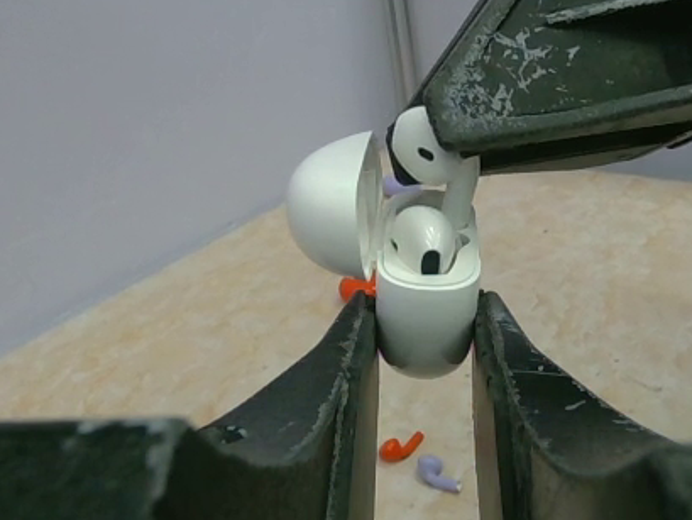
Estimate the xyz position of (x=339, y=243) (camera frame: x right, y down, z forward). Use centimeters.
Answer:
(-0.1, -0.3, 12.2)

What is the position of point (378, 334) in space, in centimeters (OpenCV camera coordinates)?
(0.7, 1.4, 13.1)

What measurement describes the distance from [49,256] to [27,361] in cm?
10.3

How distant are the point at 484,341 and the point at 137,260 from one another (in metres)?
0.668

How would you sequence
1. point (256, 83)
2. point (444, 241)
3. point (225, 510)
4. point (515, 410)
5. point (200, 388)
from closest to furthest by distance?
1. point (225, 510)
2. point (515, 410)
3. point (444, 241)
4. point (200, 388)
5. point (256, 83)

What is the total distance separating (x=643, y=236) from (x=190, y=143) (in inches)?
19.37

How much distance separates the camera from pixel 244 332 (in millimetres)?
600

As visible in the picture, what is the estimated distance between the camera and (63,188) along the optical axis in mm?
663

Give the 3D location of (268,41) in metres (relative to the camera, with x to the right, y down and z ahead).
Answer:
(-0.092, -0.261, 0.792)

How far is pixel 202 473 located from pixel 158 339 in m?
0.602

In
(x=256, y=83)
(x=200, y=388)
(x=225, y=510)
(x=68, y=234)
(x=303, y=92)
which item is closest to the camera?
(x=225, y=510)

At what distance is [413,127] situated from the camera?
0.416ft

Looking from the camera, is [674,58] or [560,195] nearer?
[674,58]

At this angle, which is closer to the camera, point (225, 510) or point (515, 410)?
point (225, 510)

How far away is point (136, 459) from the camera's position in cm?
3.7

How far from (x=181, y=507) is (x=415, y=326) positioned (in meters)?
0.087

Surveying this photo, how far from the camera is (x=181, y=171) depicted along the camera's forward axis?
0.752 meters

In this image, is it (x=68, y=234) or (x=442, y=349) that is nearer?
(x=442, y=349)

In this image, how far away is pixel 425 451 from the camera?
1.412 ft

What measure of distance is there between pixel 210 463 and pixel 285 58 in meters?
0.821

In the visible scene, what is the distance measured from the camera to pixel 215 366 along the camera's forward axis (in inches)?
22.16

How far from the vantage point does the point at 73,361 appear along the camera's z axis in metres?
0.612

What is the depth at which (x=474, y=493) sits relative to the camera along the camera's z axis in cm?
39.2
